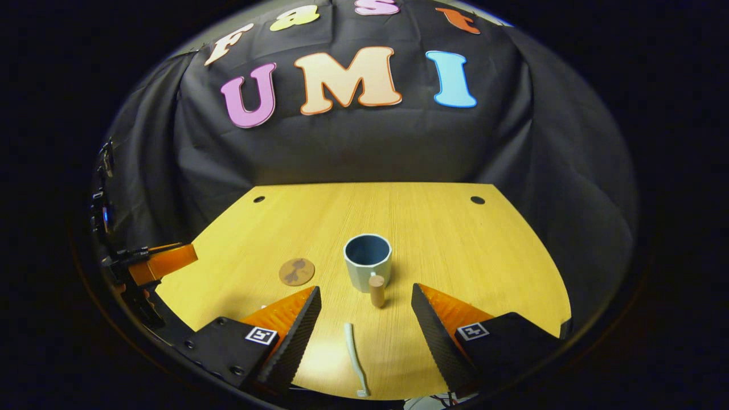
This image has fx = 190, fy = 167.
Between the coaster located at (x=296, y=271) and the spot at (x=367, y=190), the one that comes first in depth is the coaster located at (x=296, y=271).
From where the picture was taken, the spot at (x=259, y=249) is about 418 mm away.
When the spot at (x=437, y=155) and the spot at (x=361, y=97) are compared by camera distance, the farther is the spot at (x=437, y=155).
